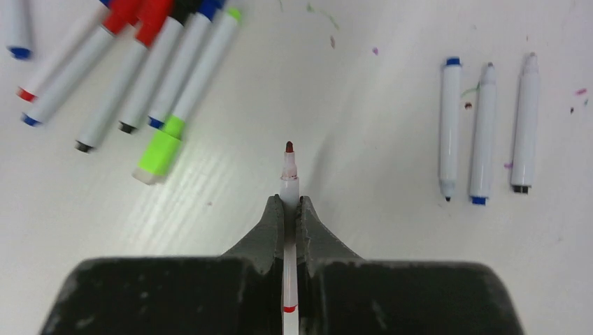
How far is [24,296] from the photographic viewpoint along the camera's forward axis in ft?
0.58

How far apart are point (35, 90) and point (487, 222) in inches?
10.98

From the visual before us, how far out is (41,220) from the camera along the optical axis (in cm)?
17.9

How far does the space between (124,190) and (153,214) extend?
0.074ft

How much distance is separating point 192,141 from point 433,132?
5.73 inches

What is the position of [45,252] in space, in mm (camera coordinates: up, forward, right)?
(-50, 178, -148)

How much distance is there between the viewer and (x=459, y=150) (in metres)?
0.18

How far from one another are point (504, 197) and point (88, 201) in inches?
9.87

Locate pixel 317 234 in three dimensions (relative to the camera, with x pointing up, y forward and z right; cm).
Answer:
(-2.1, 9.5, 0.7)

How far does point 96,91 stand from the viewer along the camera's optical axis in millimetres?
180

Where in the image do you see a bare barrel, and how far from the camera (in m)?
(289, 171), 0.132 m

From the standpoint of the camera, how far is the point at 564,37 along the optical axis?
0.18 m

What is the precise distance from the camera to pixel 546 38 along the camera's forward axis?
18.4cm

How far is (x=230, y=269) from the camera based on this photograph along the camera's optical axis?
34 millimetres

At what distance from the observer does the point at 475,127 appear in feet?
0.60
